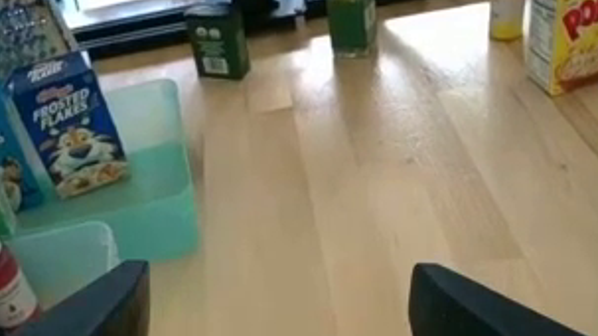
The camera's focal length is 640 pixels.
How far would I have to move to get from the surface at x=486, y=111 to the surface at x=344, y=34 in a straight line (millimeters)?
Approximately 183mm.
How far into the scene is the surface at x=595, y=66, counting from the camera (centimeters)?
Approximately 61.9cm.
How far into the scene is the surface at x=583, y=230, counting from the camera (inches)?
Approximately 19.4in.
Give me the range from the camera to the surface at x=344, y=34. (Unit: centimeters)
Approximately 71.8cm.
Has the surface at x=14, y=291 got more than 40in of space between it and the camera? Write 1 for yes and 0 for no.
0
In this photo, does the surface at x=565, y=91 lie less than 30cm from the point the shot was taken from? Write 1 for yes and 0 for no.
0
